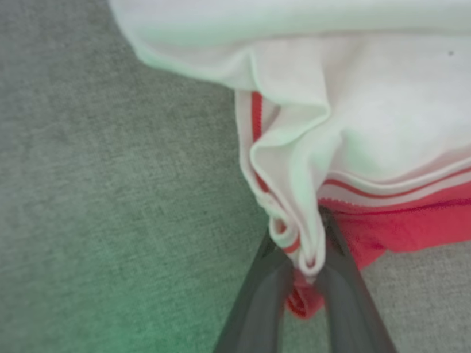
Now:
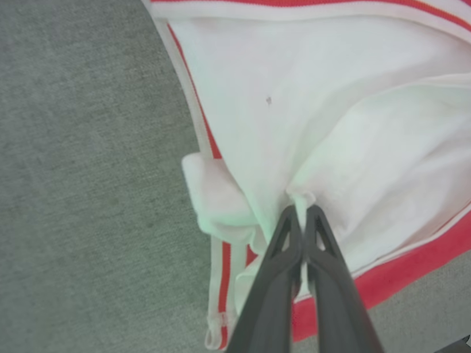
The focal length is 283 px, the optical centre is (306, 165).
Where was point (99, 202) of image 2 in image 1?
[218, 274]
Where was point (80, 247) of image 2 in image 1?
[185, 333]
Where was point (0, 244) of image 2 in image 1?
[83, 320]
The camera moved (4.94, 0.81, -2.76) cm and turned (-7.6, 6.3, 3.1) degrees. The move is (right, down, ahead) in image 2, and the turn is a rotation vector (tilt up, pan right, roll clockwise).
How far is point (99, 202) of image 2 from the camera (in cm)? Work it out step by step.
Same point in image 1: (218, 274)
Lens distortion: small
With the camera's turn undone = (218, 274) rotated by (7.6, -6.3, -3.1) degrees = (192, 241)
Disparity in x = 192 - 99 = 93 px
Pixels from centre = 192 - 306 = -114 px
Depth = (focal length × move right - pixels from centre × move ahead) / disparity = (283 × 4.94 - (-114) × (-2.76)) / 93 = (1398.02 - 314.64) / 93 = 1083.38 / 93 = 11.6 cm
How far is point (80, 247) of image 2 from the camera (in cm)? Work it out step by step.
Same point in image 1: (185, 333)
Lens distortion: too large to triangulate
Estimated depth ≈ 11.4 cm
